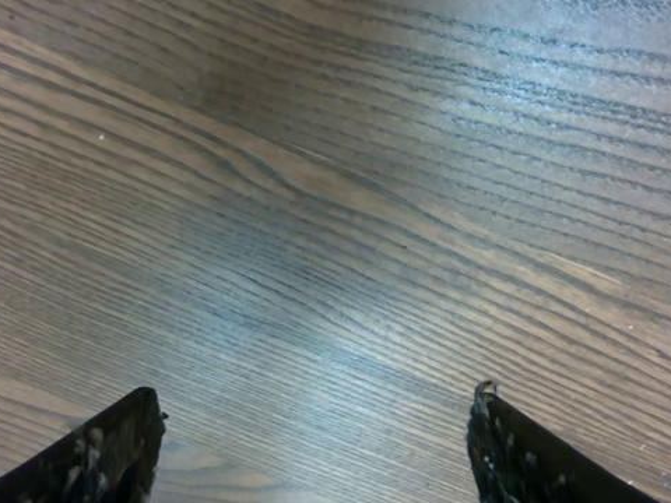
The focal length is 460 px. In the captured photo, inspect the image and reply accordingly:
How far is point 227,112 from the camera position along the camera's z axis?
6.21 inches

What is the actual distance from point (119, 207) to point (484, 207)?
13.9 centimetres

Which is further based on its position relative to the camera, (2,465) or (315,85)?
(2,465)

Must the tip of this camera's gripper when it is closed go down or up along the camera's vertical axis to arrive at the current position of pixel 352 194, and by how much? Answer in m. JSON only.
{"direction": "up", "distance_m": 0.055}

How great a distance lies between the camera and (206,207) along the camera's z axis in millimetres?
173

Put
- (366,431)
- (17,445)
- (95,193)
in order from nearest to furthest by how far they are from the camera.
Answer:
(95,193), (366,431), (17,445)

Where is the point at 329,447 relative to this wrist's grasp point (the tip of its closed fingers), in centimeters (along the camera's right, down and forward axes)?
(0.1, 6.1, 12.4)

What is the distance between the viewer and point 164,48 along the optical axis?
150 millimetres

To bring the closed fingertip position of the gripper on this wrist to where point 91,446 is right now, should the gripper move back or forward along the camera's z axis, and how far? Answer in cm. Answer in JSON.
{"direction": "back", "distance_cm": 2.9}

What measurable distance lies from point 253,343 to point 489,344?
99mm

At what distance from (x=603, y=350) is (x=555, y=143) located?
0.089 metres

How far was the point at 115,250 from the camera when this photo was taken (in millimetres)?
183

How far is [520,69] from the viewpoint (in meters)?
0.146

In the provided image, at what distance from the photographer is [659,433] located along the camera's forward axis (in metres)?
0.201

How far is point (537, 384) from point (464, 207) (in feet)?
0.287

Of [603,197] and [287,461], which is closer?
[603,197]

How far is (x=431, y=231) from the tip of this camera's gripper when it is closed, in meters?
0.095

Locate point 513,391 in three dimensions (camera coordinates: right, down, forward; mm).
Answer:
(76, 60, 197)

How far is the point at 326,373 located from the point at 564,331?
0.325 feet

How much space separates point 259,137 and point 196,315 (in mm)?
82

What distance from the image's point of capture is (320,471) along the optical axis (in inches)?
8.90

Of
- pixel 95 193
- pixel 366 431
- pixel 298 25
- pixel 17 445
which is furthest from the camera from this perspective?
pixel 17 445

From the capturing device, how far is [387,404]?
20.6cm

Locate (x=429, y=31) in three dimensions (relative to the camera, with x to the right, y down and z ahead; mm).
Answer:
(30, -69, 143)

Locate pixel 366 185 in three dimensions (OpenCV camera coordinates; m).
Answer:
(0.011, -0.024, 0.165)

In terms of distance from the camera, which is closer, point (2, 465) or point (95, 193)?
point (95, 193)

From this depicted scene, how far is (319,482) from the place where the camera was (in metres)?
0.230
